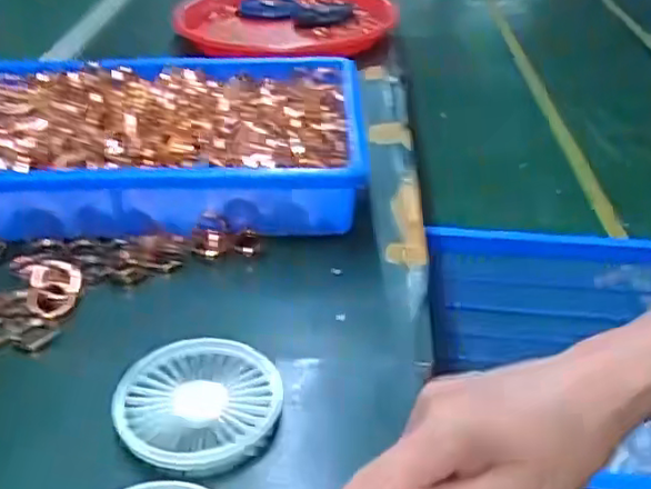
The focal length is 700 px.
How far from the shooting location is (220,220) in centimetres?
51.9

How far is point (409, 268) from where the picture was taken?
50.1 centimetres

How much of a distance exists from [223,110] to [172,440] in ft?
1.087

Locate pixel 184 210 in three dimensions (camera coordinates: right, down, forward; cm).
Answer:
(-10.2, -2.5, 51.1)

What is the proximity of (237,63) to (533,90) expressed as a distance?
1710mm

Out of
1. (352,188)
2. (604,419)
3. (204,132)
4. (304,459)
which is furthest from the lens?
(204,132)

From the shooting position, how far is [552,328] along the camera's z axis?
1.183 metres

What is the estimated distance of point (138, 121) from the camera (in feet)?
1.905

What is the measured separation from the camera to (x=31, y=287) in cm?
47.5

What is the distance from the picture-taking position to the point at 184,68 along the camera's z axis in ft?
2.094

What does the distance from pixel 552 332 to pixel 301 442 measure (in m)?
0.905

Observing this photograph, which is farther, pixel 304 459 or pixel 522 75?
pixel 522 75

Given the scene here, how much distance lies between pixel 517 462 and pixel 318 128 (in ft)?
1.278

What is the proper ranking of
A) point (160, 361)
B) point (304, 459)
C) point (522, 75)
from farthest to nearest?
point (522, 75), point (160, 361), point (304, 459)

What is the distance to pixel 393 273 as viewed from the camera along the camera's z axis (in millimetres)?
500

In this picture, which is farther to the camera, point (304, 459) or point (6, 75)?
point (6, 75)

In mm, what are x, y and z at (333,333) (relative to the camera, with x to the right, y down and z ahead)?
(6, 57, 447)

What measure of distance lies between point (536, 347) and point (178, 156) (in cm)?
83.3

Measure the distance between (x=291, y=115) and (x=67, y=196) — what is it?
207mm

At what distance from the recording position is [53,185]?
492mm

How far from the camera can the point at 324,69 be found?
0.669 m

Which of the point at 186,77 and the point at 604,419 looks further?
the point at 186,77

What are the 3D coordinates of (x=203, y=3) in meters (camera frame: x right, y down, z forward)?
(-0.168, -0.333, 0.971)
